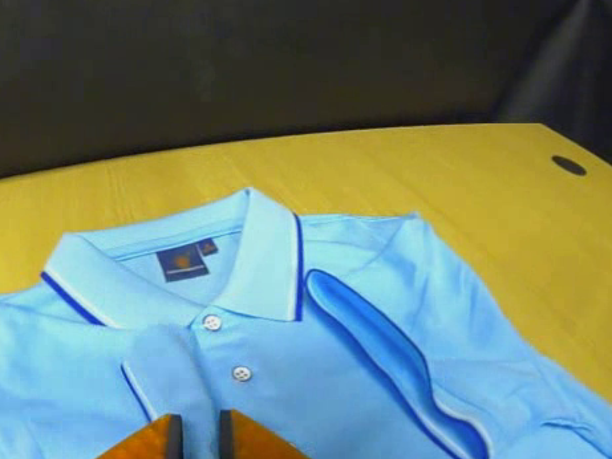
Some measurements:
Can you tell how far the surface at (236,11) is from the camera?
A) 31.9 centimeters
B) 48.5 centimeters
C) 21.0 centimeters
A
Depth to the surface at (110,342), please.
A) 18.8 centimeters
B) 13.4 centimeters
A
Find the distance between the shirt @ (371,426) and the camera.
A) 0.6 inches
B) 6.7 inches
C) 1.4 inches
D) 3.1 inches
B
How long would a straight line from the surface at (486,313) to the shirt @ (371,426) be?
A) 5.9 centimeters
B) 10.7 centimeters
B
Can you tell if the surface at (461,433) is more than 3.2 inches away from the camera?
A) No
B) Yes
B
